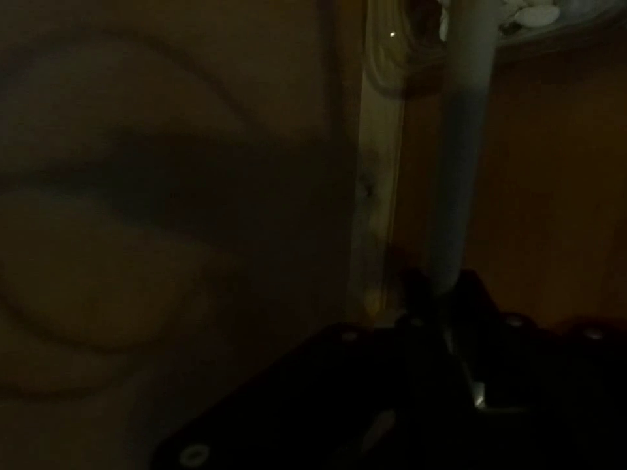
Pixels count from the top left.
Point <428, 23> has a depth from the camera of 28.1 centimeters.
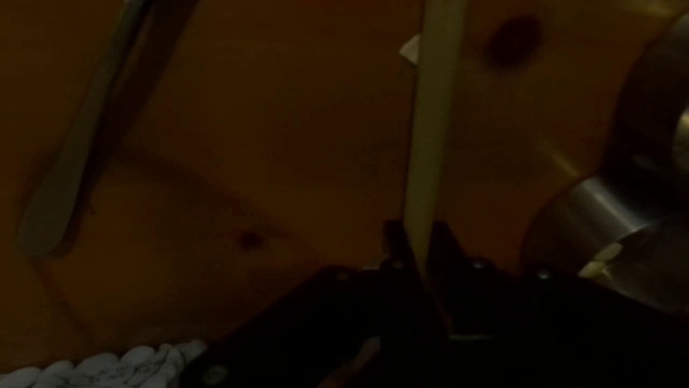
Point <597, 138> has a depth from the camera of 16.0 centimeters.
